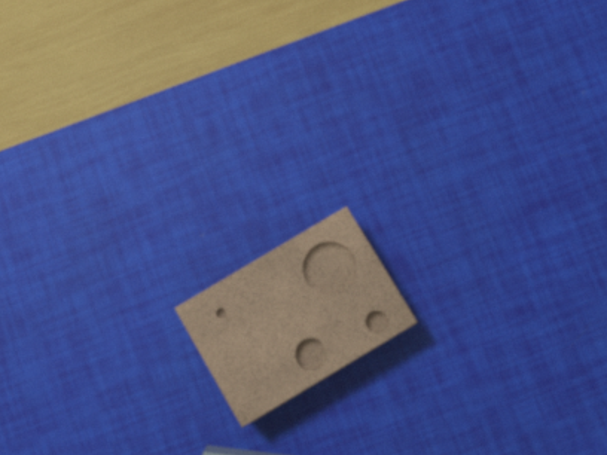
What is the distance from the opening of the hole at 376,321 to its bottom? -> 0.6 cm
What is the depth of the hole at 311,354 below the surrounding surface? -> 0.6 cm
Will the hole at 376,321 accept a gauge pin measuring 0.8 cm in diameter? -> yes
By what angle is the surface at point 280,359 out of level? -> 0 deg
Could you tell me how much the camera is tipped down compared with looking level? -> 84 deg
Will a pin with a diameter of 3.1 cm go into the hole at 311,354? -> no
